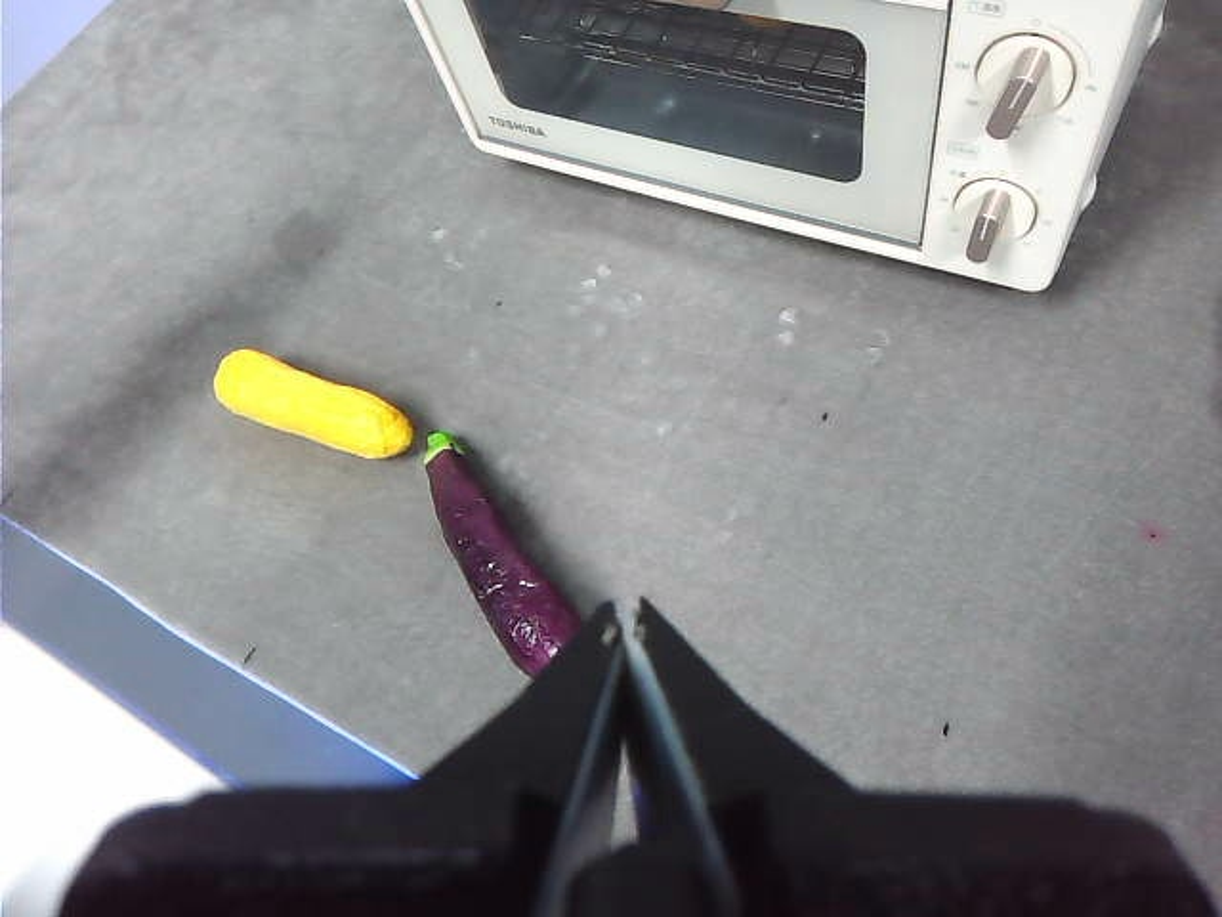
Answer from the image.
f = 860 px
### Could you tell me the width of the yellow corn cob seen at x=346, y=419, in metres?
0.036 metres

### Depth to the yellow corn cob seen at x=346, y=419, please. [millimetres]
482 millimetres

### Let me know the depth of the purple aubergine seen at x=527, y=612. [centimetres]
40.2 centimetres

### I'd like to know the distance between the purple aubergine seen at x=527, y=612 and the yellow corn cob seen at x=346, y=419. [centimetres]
16.5 centimetres

